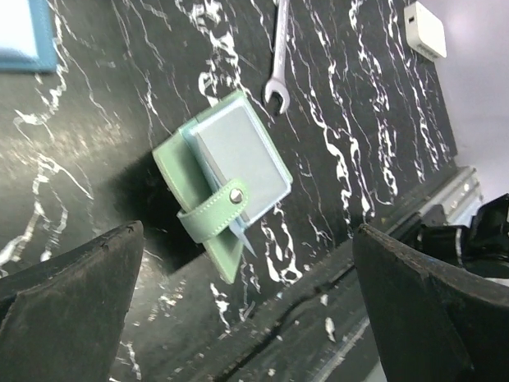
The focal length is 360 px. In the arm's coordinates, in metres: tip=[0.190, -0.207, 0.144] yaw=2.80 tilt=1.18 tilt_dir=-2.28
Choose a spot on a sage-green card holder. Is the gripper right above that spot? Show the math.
Sage-green card holder: at (237, 184)
Spot straight below the gripper: (120, 235)
Error right in the image ≈ 0.043 m
Error up in the image ≈ 0.032 m
Image right, in the arm's axes = (cos(yaw), sin(yaw)) = (cos(2.80), sin(2.80)) = (-0.942, 0.335)
Image up, in the arm's axes = (-sin(yaw), cos(yaw)) = (-0.335, -0.942)
Move = error right × image right + error up × image up = 0.043 × (-0.942, 0.335) + 0.032 × (-0.335, -0.942) = (-0.051, -0.016) m
Goal = tip + move = (0.190, -0.207) + (-0.051, -0.016) = (0.139, -0.223) m
Distance to move = √((-0.051)² + (-0.016)²) = 0.053 m
Lined up (within 0.02 m)? 0.053 ≥ 0.02, so no
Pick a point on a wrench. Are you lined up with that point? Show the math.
Wrench: at (274, 86)
Spot straight below the gripper: (120, 235)
Error right in the image ≈ 0.145 m
Error up in the image ≈ 0.153 m
Image right, in the arm's axes = (cos(yaw), sin(yaw)) = (cos(2.80), sin(2.80)) = (-0.942, 0.335)
Image up, in the arm's axes = (-sin(yaw), cos(yaw)) = (-0.335, -0.942)
Move = error right × image right + error up × image up = 0.145 × (-0.942, 0.335) + 0.153 × (-0.335, -0.942) = (-0.188, -0.096) m
Goal = tip + move = (0.190, -0.207) + (-0.188, -0.096) = (0.002, -0.303) m
Distance to move = √((-0.188)² + (-0.096)²) = 0.211 m
Lined up (within 0.02 m)? 0.211 ≥ 0.02, so no
